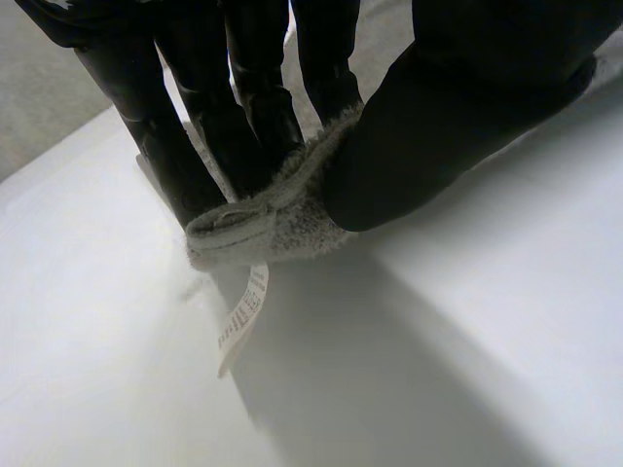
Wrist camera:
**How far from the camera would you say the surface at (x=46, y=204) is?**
The surface at (x=46, y=204) sits about 449 millimeters away.

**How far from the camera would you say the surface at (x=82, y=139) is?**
The surface at (x=82, y=139) sits about 604 millimeters away.

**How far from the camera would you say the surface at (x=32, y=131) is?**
The surface at (x=32, y=131) sits about 624 millimeters away.

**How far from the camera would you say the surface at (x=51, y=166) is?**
The surface at (x=51, y=166) sits about 574 millimeters away.

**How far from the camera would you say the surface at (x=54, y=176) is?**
The surface at (x=54, y=176) sits about 499 millimeters away.

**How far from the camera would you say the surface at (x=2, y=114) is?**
The surface at (x=2, y=114) sits about 596 millimeters away.

